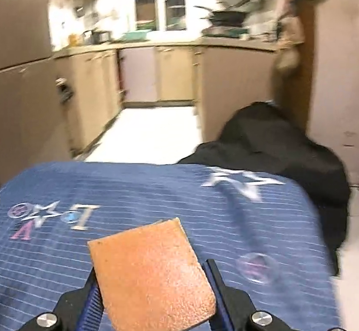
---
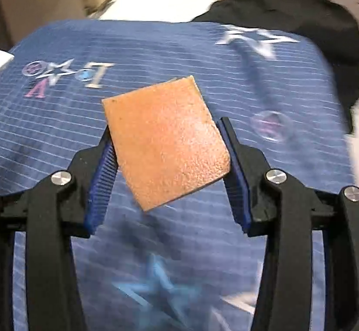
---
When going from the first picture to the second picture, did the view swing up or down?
down

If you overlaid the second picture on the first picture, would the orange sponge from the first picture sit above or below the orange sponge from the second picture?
below

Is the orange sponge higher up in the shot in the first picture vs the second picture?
no

